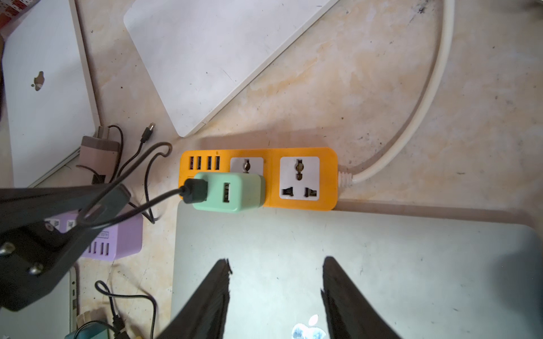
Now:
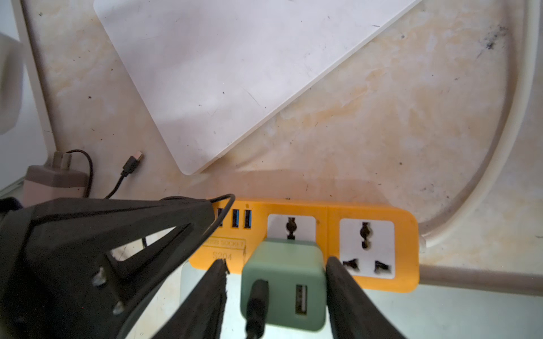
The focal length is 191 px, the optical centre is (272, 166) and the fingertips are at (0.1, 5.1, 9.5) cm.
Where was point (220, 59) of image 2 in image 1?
[205, 48]
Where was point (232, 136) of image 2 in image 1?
[213, 105]
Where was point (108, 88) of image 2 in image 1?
[133, 79]
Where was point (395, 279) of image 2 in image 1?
[318, 200]
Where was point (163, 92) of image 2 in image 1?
[167, 77]
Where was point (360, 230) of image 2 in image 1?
[295, 165]
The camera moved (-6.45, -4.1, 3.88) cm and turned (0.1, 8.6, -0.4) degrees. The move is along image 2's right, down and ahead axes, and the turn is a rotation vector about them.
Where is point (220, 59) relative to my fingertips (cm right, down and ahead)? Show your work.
In image 1: (205, 48)
Lens distortion: small
With the camera's turn undone = (205, 48) rotated by (-0.1, -8.6, 0.4) degrees = (172, 40)
Shift in x = 172 - 220 = -48 px
Pixels from centre = 172 - 272 = -100 px
Depth = (focal length · move right - pixels from centre · move ahead) / shift = (191 · (-6.45) - (-100) · 3.88) / (-48) = (-1231.95 - (-388)) / (-48) = -843.95 / (-48) = 17.6 cm
Right of the camera ≈ -4.8 cm
Down from the camera ≈ -9.3 cm
Offset = (right, down, depth) - fingertips = (-4.8, -9.3, 17.6) - (0.1, 5.1, 9.5) = (-4.9, -14.4, 8.1) cm
Between the fingers? no
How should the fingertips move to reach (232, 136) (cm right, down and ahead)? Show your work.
In image 1: (213, 105)
Lens distortion: small
With the camera's turn undone = (213, 105) rotated by (-0.1, -8.6, 0.4) degrees = (180, 101)
Shift in x = 180 - 232 = -52 px
Pixels from centre = 180 - 272 = -92 px
Depth = (focal length · move right - pixels from centre · move ahead) / shift = (191 · (-6.45) - (-92) · 3.88) / (-52) = (-1231.95 - (-356.96)) / (-52) = -874.99 / (-52) = 16.8 cm
Right of the camera = (x - centre x) · depth / focal length = (232 - 272) · 16.8 / 191 = -3.5 cm
Down from the camera = (y - centre y) · depth / focal length = (136 - 166) · 16.8 / 191 = -2.6 cm
Offset = (right, down, depth) - fingertips = (-3.5, -2.6, 16.8) - (0.1, 5.1, 9.5) = (-3.6, -7.7, 7.3) cm
Between the fingers? no
